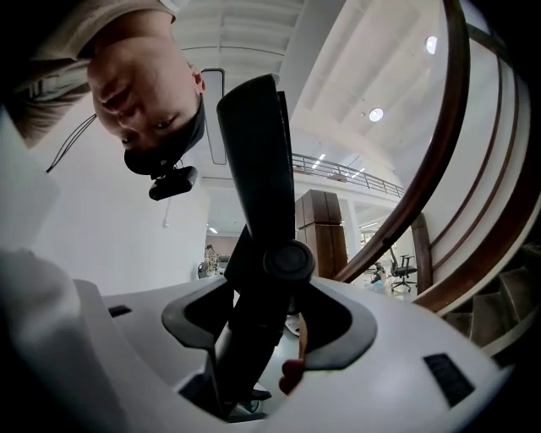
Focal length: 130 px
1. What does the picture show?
A fisheye view of a bright white interior with a long black object held up between dark gripper jaws, a person's upside-down face at the upper left, and a curved dark railing by stairs on the right.
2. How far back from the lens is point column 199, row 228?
2.67 m
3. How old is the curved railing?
Can't tell from the photo.
